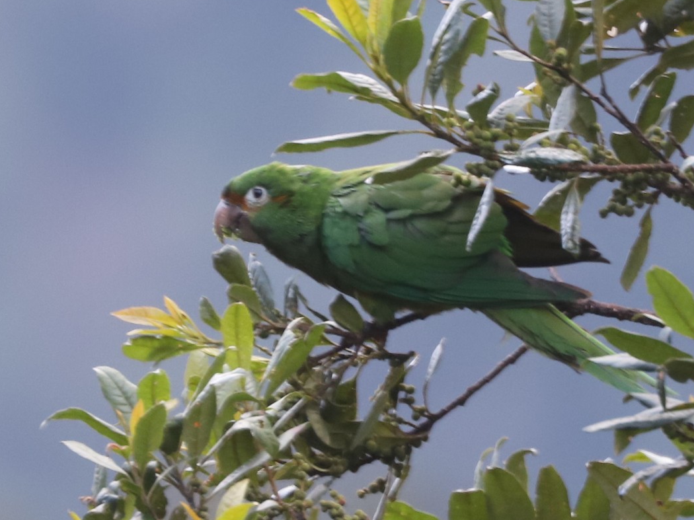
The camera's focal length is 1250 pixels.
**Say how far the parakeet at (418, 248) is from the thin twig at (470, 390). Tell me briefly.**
~101 millimetres

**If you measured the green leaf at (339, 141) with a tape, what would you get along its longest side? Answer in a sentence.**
I make the green leaf at (339, 141) about 61 millimetres.

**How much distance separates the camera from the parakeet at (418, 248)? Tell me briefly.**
679 millimetres from the camera.

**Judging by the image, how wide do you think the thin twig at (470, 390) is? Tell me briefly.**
4 millimetres, roughly.

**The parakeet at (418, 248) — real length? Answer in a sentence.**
It's about 247 millimetres long.

